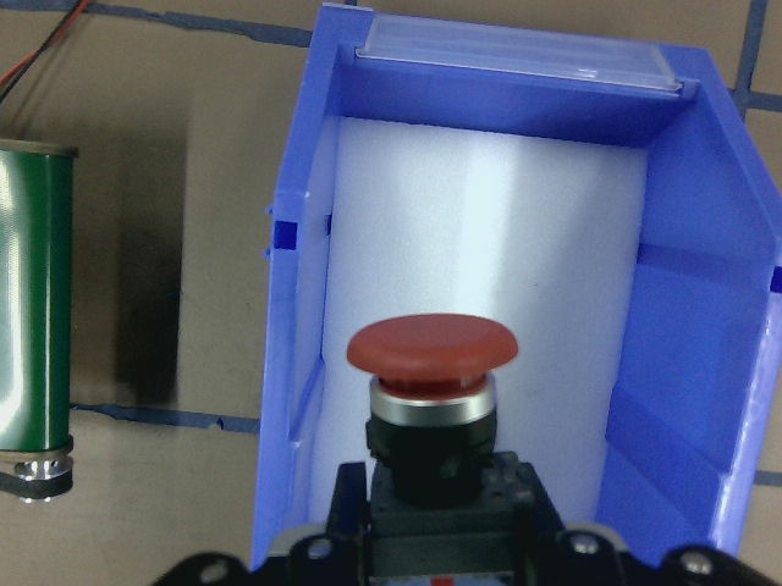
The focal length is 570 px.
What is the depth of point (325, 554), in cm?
11.0
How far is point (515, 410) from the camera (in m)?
0.34
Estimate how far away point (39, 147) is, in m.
0.27
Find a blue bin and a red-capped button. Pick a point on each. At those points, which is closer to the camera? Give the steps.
Blue bin: at (693, 391), depth ≈ 26.7 cm
Red-capped button: at (424, 347), depth ≈ 13.7 cm
Depths: 13.7 < 26.7
Closer to the camera: red-capped button
